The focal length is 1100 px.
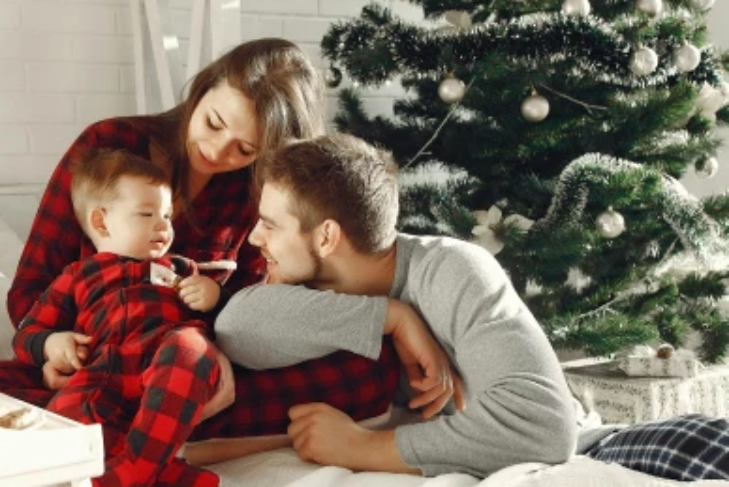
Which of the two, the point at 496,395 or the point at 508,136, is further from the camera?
the point at 508,136

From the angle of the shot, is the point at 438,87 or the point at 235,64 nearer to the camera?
the point at 235,64

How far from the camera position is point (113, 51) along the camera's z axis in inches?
130

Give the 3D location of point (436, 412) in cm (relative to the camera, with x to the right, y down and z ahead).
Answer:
(12, 28, 184)

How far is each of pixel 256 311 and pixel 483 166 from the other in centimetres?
125

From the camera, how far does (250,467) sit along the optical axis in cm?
183

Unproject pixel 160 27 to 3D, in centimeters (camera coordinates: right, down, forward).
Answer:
(-60, -64, 319)

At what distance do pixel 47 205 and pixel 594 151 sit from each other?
139 centimetres

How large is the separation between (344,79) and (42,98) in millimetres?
1018

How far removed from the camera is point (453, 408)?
1.88 metres

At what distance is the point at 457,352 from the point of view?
1801 millimetres

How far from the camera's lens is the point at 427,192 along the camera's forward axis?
2.88 meters

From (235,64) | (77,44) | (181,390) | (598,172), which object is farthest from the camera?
(77,44)

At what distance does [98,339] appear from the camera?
1843mm

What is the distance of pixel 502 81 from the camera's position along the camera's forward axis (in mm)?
2782

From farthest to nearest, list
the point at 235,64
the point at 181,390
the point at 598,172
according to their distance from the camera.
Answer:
1. the point at 598,172
2. the point at 235,64
3. the point at 181,390

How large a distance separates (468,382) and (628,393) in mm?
1213

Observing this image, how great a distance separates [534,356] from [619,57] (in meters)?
1.27

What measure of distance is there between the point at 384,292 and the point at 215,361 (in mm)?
363

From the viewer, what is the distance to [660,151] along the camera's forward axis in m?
2.90

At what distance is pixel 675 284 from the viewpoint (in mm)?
2916

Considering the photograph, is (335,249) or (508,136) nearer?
(335,249)

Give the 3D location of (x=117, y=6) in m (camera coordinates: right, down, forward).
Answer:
(-0.76, -0.73, 3.32)
